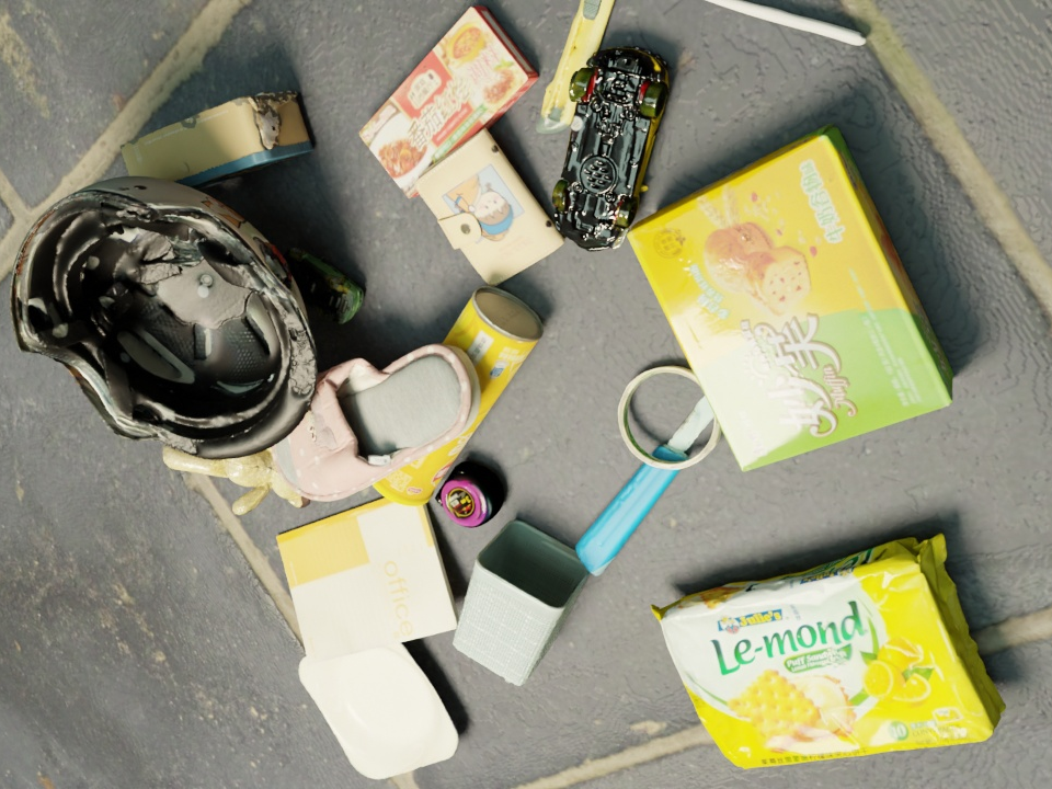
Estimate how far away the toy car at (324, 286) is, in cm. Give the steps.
Opposite edges: (284, 254), (362, 306)
Actual size ≈ 8.8 cm
Size in pixels = √((362 - 284)² + (306 - 254)²) = 94 px
Focal length ≈ 1010 px
Depth = focal length · actual size / size in pixels = 1010 · 8.8 / 94 = 94.6 cm
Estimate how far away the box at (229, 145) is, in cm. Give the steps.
Opposite edges: (126, 169), (303, 114)
Actual size ≈ 17.1 cm
Size in pixels = √((303 - 126)² + (169 - 114)²) = 185 px
Depth = focal length · actual size / size in pixels = 1010 · 17.1 / 185 = 93.4 cm
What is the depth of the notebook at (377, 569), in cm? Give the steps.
Opposite edges: (290, 596), (441, 558)
Actual size ≈ 16.0 cm
Size in pixels = √((441 - 290)² + (596 - 558)²) = 156 px
Depth = focal length · actual size / size in pixels = 1010 · 16.0 / 156 = 103.6 cm
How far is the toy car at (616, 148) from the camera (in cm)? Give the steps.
Opposite edges: (628, 47), (583, 249)
Actual size ≈ 16.1 cm
Size in pixels = √((628 - 583)² + (249 - 47)²) = 207 px
Depth = focal length · actual size / size in pixels = 1010 · 16.1 / 207 = 78.6 cm
